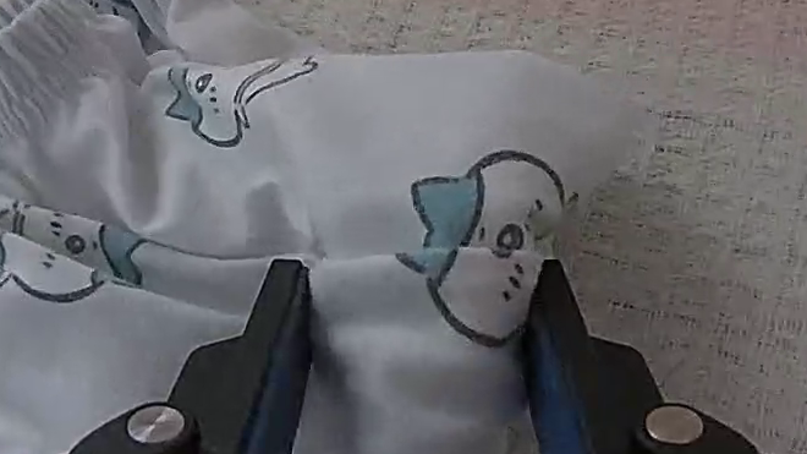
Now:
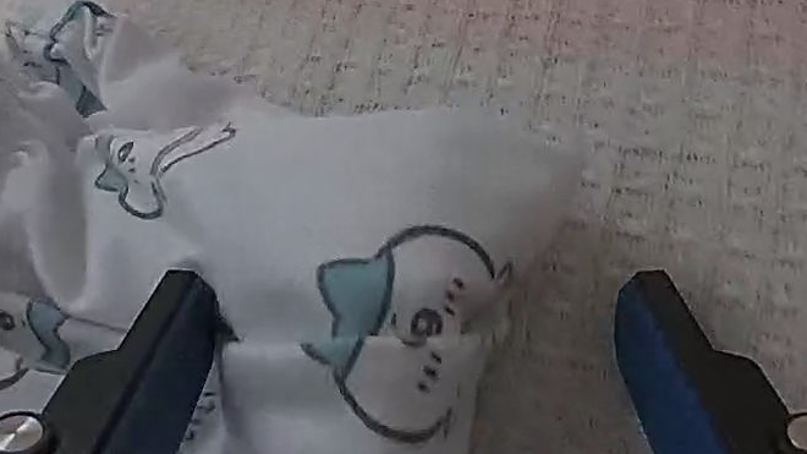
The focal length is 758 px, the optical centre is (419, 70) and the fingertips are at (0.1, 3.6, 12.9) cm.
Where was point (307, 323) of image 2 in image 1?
[398, 237]
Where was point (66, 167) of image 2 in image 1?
[133, 98]
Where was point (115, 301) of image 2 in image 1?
[190, 223]
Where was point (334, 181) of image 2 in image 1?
[422, 110]
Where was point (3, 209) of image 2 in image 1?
[77, 130]
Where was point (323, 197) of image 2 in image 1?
[412, 124]
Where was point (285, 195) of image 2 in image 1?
[373, 122]
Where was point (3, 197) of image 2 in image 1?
[77, 118]
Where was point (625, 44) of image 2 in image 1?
[671, 27]
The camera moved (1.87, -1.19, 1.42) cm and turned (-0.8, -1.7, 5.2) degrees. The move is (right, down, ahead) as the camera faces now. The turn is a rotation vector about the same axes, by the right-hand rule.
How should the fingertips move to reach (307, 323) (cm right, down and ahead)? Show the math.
In image 1: (398, 237)
Lens distortion: small
Corrected for the turn = (398, 237) rotated by (0.8, 1.7, -5.2) degrees = (435, 226)
Shift in x = 435 - 307 = 128 px
Pixels from centre = 435 - 419 = 16 px
Depth = (focal length * move right - pixels from centre * move ahead) / shift = (758 * 1.87 - 16 * 1.42) / 128 = (1417.46 - 22.72) / 128 = 1394.74 / 128 = 10.9 cm
Right of the camera ≈ -1.7 cm
Down from the camera ≈ 3.8 cm
From the fingertips = (right, down, depth) - fingertips = (-1.7, 3.8, 10.9) - (0.1, 3.6, 12.9) = (-1.8, 0.2, -2.0) cm
Would the fingertips close on that exact spot? yes
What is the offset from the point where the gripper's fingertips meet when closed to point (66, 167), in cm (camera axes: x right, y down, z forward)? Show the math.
In image 1: (133, 98)
Lens distortion: too large to triangulate
Depth by eye ≈ 15.0 cm
Right of the camera ≈ -7.6 cm
Down from the camera ≈ 2.1 cm
From the fingertips = (right, down, depth) - fingertips = (-7.6, 2.1, 15.0) - (0.1, 3.6, 12.9) = (-7.7, -1.5, 2.1) cm
Would the fingertips close on that exact spot? no
